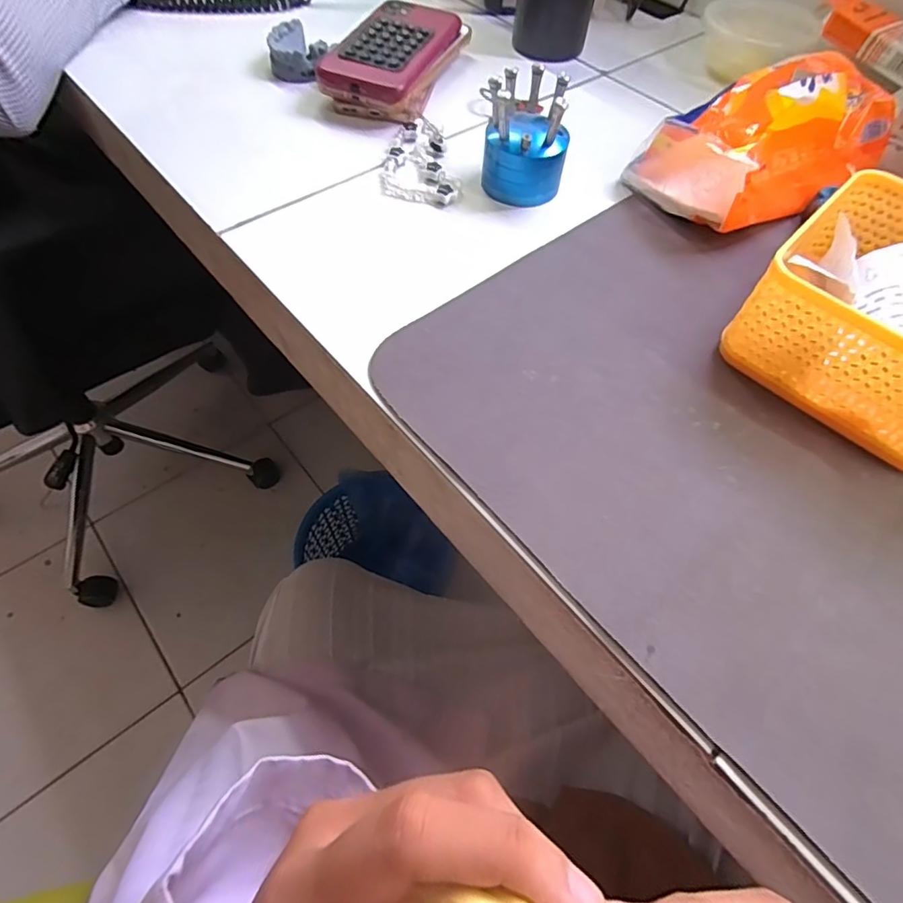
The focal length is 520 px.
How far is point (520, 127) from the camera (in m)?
0.338
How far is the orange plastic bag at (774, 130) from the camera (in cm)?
37.3
